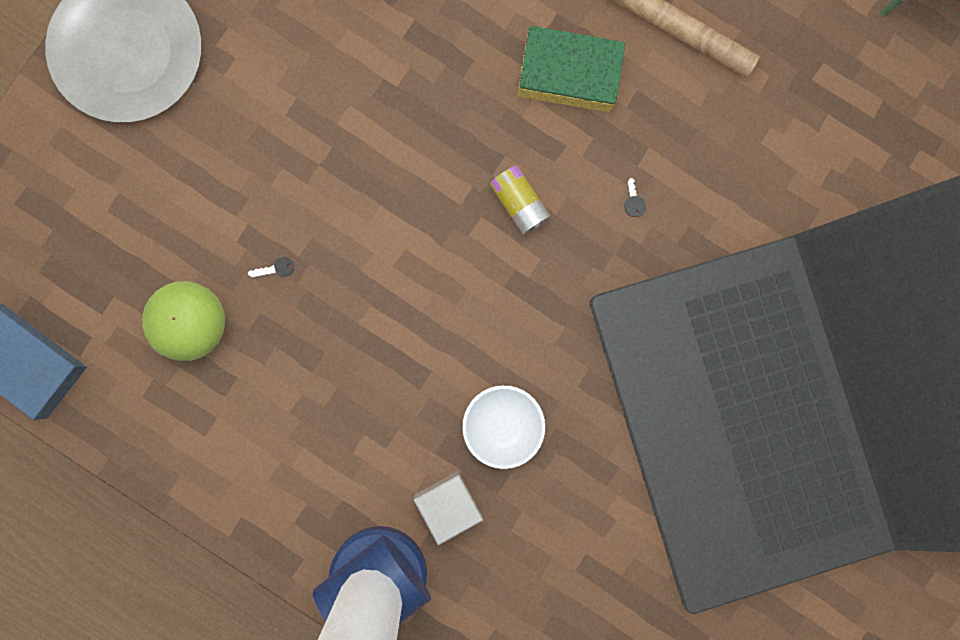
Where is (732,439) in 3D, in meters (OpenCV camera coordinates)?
(0.250, 0.118, 0.985)

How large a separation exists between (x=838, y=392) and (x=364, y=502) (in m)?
0.485

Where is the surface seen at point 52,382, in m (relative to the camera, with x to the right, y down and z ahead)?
(-0.407, 0.059, 0.945)

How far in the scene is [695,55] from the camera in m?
1.023

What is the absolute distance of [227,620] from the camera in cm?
177.8

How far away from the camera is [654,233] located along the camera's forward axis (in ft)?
3.310

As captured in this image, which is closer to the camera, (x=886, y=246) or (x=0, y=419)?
(x=886, y=246)

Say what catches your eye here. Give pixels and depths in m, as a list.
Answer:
- key [634, 202]: 1.007 m
- sponge [571, 69]: 0.982 m

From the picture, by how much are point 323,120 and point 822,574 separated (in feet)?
2.221

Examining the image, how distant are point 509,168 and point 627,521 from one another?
1.211 ft

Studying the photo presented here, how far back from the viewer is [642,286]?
3.257 ft

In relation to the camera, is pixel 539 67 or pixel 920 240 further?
pixel 539 67

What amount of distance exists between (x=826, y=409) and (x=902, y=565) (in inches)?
6.90

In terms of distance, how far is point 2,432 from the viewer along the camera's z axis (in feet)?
5.859

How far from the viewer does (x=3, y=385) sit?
0.943 metres

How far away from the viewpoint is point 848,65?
3.372 ft

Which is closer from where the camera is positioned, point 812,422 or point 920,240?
point 920,240

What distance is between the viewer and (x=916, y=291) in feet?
2.926
